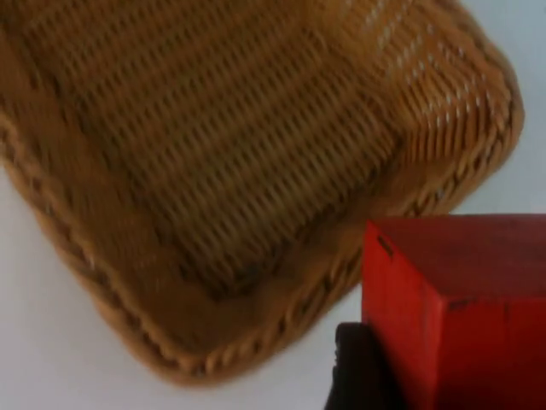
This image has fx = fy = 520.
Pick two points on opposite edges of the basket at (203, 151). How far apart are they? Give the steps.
Physical size ≈ 18.1 cm
Opposite edges: (20, 192), (470, 192)
Size in the image = 470 - 20 = 450 px
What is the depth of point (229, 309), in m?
0.240
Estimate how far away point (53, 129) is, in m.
0.247
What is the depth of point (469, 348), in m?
0.076
